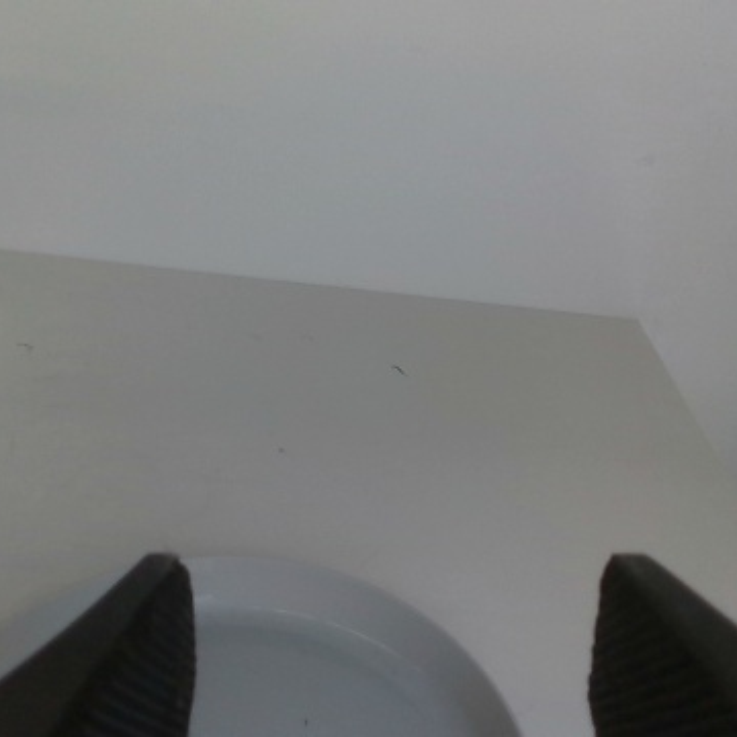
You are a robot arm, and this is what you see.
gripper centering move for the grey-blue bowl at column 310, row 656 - 0.9 inches to the left, 5.6 inches down
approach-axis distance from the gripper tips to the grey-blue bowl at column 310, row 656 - 6.9 inches
